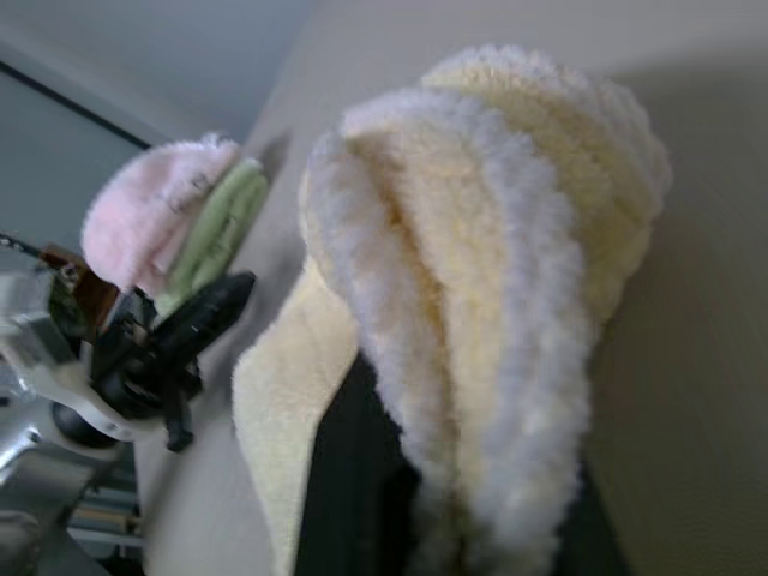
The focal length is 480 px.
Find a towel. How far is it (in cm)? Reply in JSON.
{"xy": [139, 219], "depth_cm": 41.6}
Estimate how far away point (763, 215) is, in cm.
9.5
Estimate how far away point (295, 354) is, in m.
0.14
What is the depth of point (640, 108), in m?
0.09
